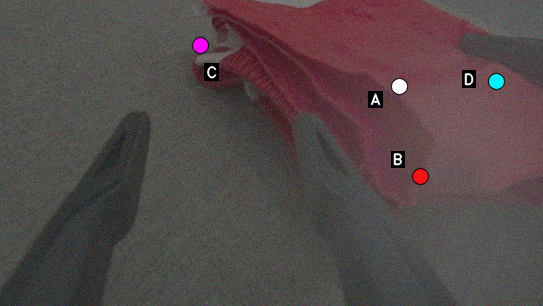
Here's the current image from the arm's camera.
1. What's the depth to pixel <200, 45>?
22.9 cm
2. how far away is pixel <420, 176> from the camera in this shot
13.7 cm
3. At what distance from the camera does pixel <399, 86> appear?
16.1 cm
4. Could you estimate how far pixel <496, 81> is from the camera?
19.6 cm
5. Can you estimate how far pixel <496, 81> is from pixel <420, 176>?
9.6 cm
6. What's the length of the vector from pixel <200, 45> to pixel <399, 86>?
12.4 cm
